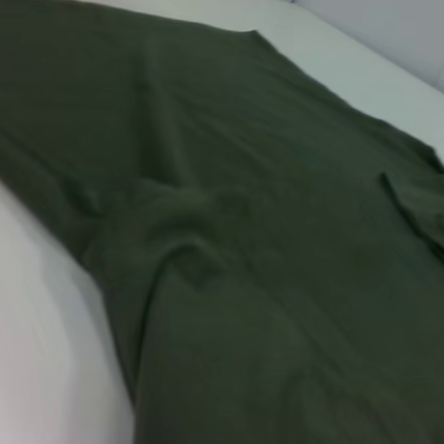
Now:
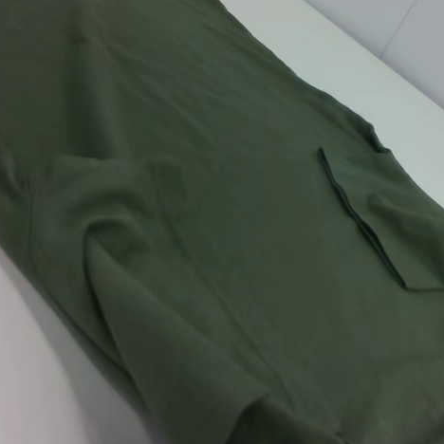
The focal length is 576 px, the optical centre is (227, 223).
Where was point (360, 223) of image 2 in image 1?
[430, 243]
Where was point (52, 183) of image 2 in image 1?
[129, 214]
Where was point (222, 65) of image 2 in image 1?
[278, 102]
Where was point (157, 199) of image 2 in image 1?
[227, 226]
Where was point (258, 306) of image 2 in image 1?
[334, 325]
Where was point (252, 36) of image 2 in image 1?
[305, 73]
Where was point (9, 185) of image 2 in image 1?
[90, 217]
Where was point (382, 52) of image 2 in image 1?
[436, 80]
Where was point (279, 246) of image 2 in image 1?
[350, 267]
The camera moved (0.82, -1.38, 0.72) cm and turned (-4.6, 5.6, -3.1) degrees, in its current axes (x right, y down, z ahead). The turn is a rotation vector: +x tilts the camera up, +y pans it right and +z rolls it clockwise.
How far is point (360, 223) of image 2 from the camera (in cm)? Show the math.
Match in image 1: (430, 243)
Lens distortion: small
With the camera's turn undone = (430, 243) rotated by (4.6, -5.6, 3.1) degrees = (368, 206)
Parallax in y = 206 - 223 = -17 px
Pixels from centre = 206 - 223 = -17 px
Depth = (focal length * move down - pixels from centre * move ahead) / parallax = (576 * (-1.38) - (-17) * 0.72) / (-17) = (-794.88 - (-12.24)) / (-17) = -782.64 / (-17) = 46.0 cm
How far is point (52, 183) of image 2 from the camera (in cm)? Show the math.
Match in image 1: (129, 214)
Lens distortion: small
With the camera's turn undone = (129, 214) rotated by (4.6, -5.6, 3.1) degrees = (71, 160)
Parallax in y = 160 - 183 = -23 px
Pixels from centre = 160 - 223 = -63 px
Depth = (focal length * move down - pixels from centre * move ahead) / parallax = (576 * (-1.38) - (-63) * 0.72) / (-23) = (-794.88 - (-45.36)) / (-23) = -749.52 / (-23) = 32.6 cm
